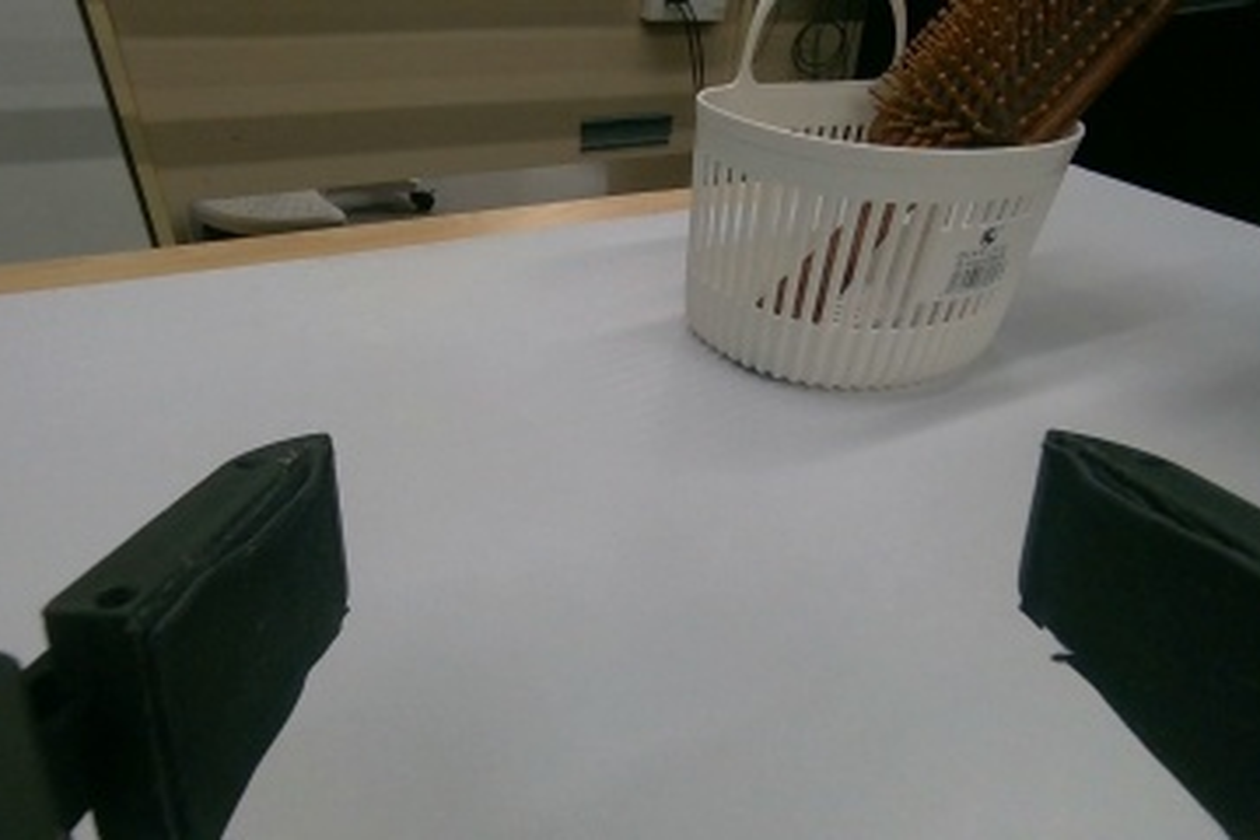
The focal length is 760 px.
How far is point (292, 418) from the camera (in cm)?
28.3
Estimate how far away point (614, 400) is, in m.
0.303
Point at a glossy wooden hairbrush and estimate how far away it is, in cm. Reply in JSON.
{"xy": [1009, 64], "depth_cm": 31.4}
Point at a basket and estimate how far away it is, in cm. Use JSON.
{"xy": [859, 246], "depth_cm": 27.4}
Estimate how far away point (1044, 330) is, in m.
0.371
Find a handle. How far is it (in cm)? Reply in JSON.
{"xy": [750, 50], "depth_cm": 32.0}
